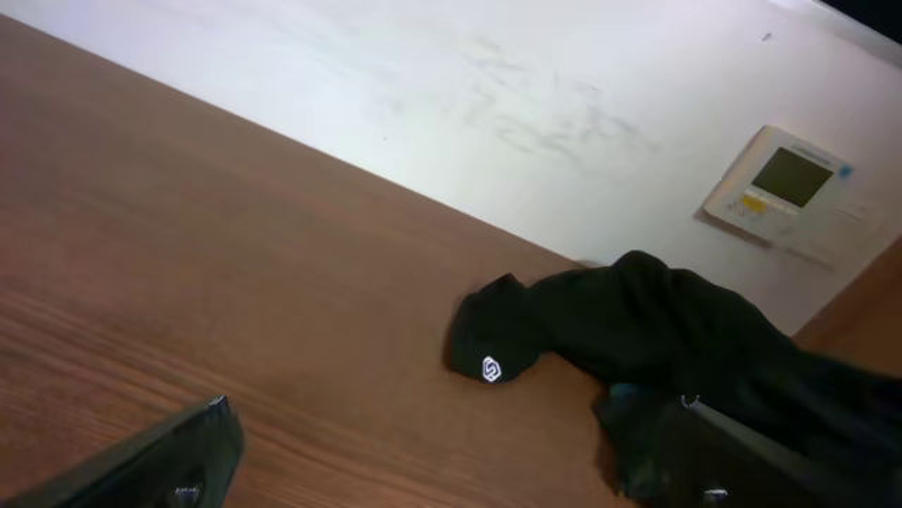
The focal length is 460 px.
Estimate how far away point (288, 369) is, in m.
0.299
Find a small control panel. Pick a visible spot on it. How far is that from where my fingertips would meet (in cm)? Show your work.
Where the fingertips would meet: pixel (446, 420), depth ≈ 9.5 cm
Small control panel: pixel (784, 184), depth ≈ 59.4 cm
Ahead = object depth - fingertip depth = 59.4 - 9.5 = 49.9 cm
Right of the fingertips ≈ 44.3 cm
Down from the fingertips ≈ -12.4 cm
Total distance = sqrt(ahead^2 + right^2 + down^2) = sqrt(49.9^2 + 44.3^2 + (-12.4)^2) = 67.9 cm
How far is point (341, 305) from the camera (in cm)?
37.2
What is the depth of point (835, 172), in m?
0.584
